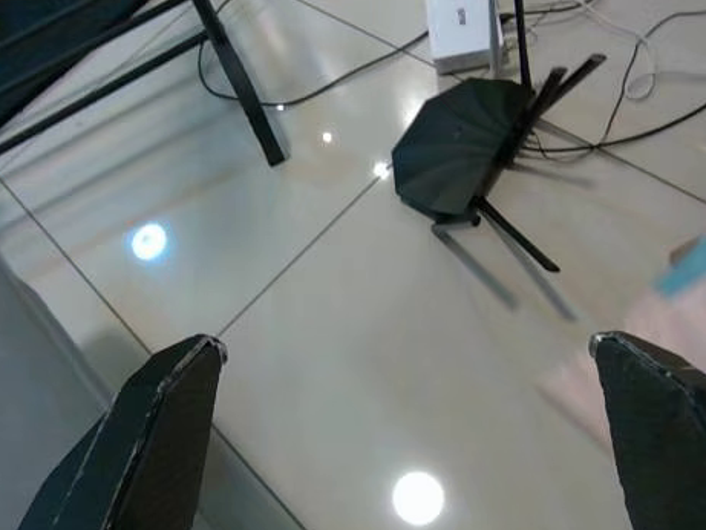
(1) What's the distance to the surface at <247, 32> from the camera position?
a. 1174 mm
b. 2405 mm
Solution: a
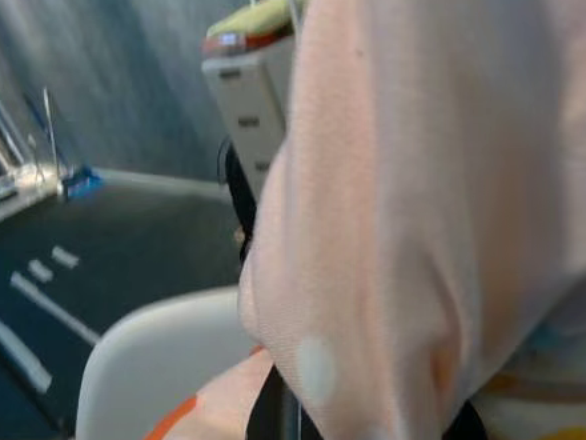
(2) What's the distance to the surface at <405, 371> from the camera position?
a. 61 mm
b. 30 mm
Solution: a
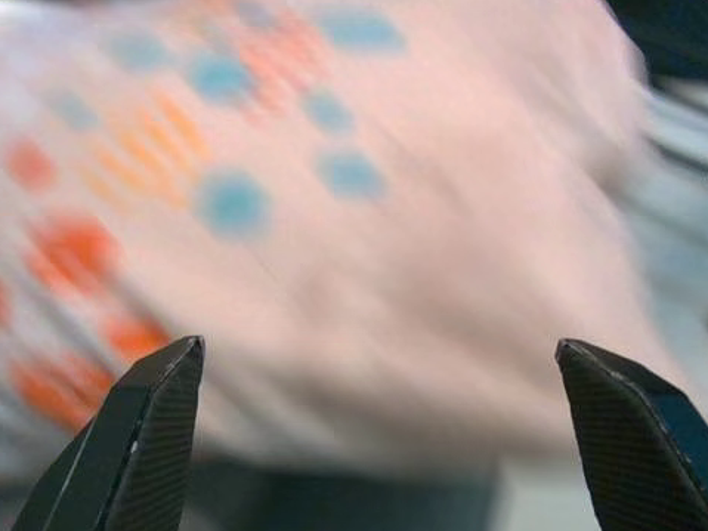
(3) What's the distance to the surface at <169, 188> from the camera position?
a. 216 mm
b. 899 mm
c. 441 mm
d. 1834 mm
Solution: a
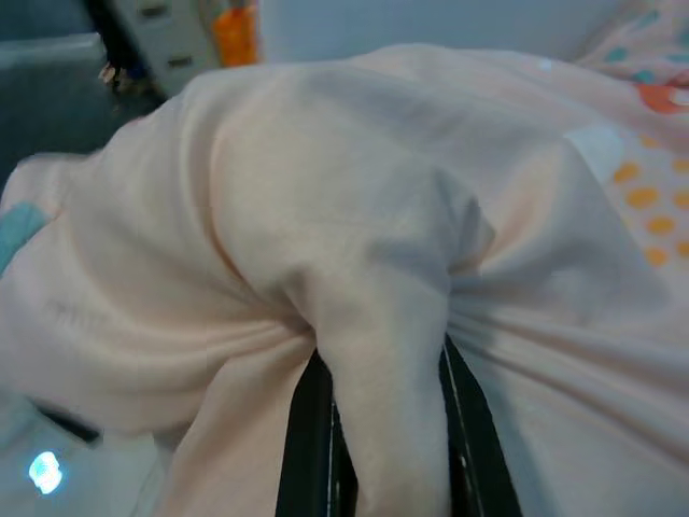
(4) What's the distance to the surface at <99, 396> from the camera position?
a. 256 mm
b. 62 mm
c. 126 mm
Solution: c
